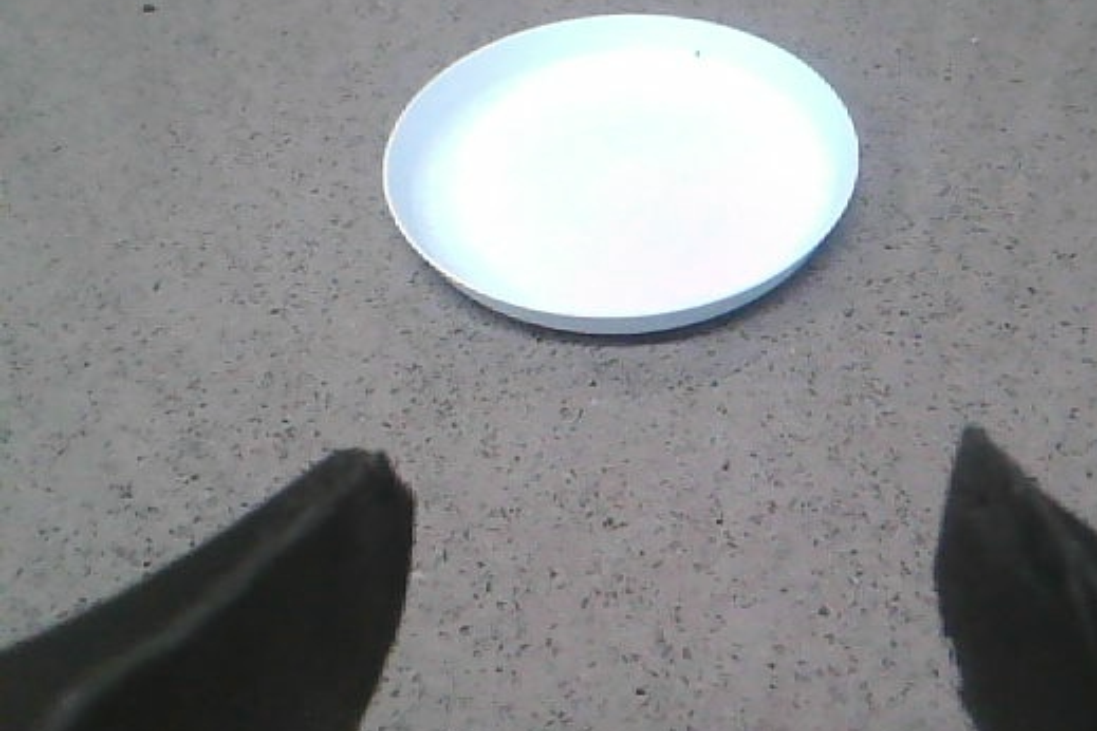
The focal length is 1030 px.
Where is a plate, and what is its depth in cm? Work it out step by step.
Position in the image: (614, 174)
Opposite edges: (385, 174), (857, 174)
Apparent size = 857 - 385 = 472 px
Actual size ≈ 18.0 cm
Distance from the camera = focal length * actual size / apparent size = 1030 * 18.0 / 472 = 39.3 cm
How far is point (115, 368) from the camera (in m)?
0.358
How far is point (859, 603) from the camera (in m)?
0.294
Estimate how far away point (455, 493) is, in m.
0.321
